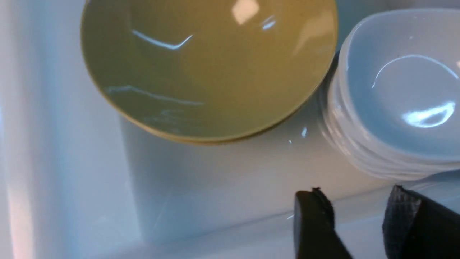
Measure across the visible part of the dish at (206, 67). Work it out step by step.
Actual size ≈ 20.4 cm
Opposite edges: (89, 71), (326, 71)
Size in the image = 326 − 89 = 237 px
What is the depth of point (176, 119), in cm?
30.3
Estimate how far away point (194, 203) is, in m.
0.349
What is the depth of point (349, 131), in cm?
26.6
